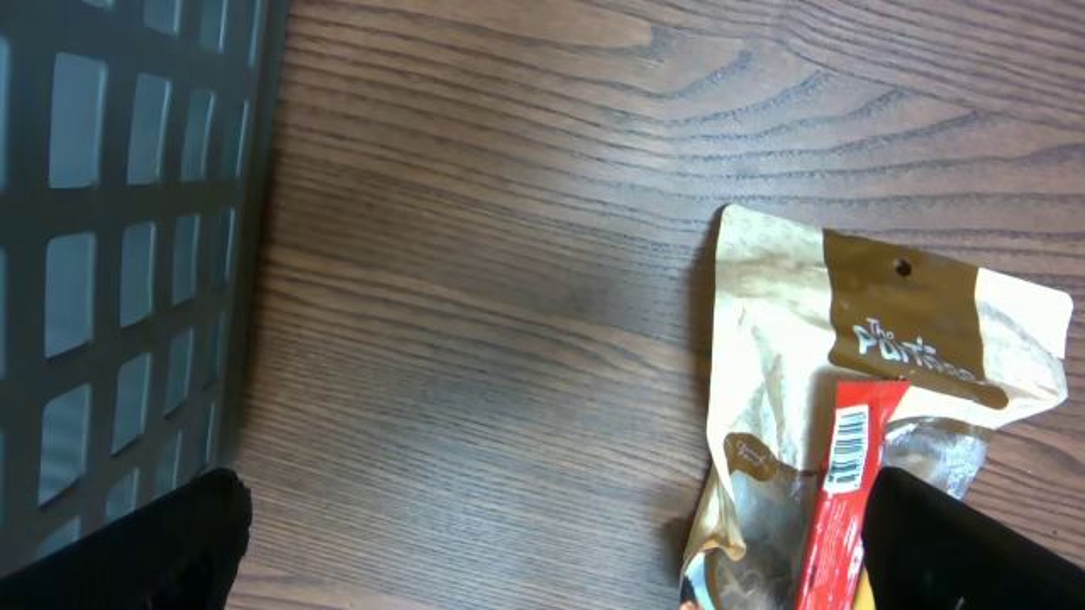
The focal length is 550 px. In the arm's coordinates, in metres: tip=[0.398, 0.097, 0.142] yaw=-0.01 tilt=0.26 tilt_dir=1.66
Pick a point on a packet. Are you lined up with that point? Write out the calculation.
Packet: pixel (845, 307)
Going straight down, the gripper lands at: (552, 316)
Error right in the picture ≈ 0.113 m
Error up in the picture ≈ 0.011 m
Picture right, in the arm's axes = (cos(yaw), sin(yaw)) = (cos(-0.01), sin(-0.01)) = (1.000, -0.010)
Picture up, in the arm's axes = (-sin(yaw), cos(yaw)) = (0.010, 1.000)
Move = error right * picture right + error up * picture up = 0.113 * (1.000, -0.010) + 0.011 * (0.010, 1.000) = (0.113, 0.010) m
Target = tip + move = (0.398, 0.097) + (0.113, 0.010) = (0.511, 0.107) m
Length of the move = sqrt(0.113^2 + 0.010^2) = 0.113 m
Lined up (within 0.02 m)? 0.113 >= 0.02, so no
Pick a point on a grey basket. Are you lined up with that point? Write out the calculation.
Grey basket: pixel (138, 77)
Going straight down, the gripper lands at: (552, 316)
Error right in the picture ≈ -0.107 m
Error up in the picture ≈ 0.081 m
Picture right, in the arm's axes = (cos(yaw), sin(yaw)) = (cos(-0.01), sin(-0.01)) = (1.000, -0.010)
Picture up, in the arm's axes = (-sin(yaw), cos(yaw)) = (0.010, 1.000)
Move = error right * picture right + error up * picture up = -0.107 * (1.000, -0.010) + 0.081 * (0.010, 1.000) = (-0.106, 0.082) m
Target = tip + move = (0.398, 0.097) + (-0.106, 0.082) = (0.292, 0.179) m
Length of the move = sqrt((-0.106)^2 + 0.082^2) = 0.134 m
Lined up (within 0.02 m)? 0.134 >= 0.02, so no
